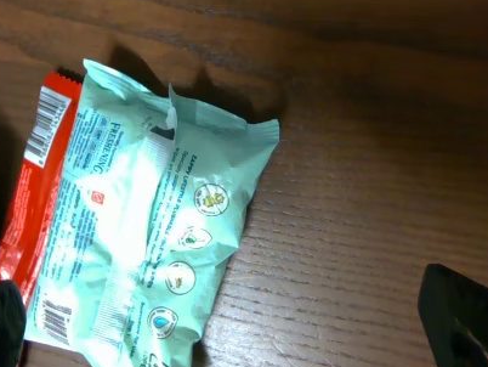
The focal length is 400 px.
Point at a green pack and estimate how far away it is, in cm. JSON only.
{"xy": [168, 157], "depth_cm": 14.1}
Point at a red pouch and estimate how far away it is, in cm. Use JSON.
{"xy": [16, 266], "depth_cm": 17.9}
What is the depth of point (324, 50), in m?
0.149
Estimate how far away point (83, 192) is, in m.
0.150
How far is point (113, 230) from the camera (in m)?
0.151
